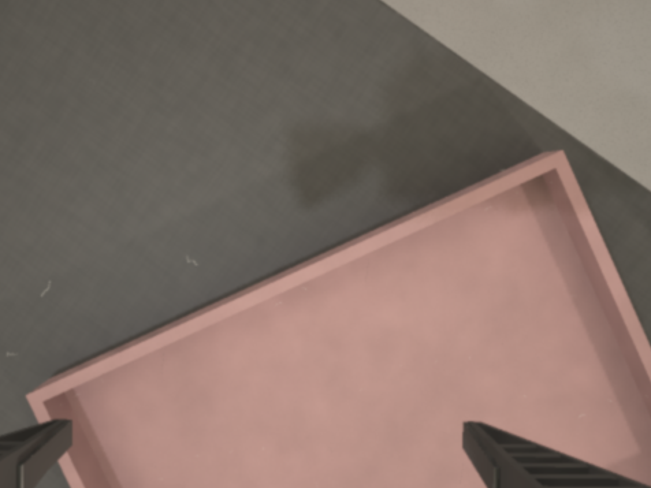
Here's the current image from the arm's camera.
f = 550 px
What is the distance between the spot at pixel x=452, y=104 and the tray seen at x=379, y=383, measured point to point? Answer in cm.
16 cm

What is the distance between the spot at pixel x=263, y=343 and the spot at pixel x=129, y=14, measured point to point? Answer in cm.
19 cm

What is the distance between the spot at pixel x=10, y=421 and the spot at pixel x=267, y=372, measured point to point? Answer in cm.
15 cm

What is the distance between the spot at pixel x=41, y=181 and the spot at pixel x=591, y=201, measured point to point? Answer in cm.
30 cm

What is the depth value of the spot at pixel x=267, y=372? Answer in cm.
31 cm

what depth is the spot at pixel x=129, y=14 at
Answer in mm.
286 mm

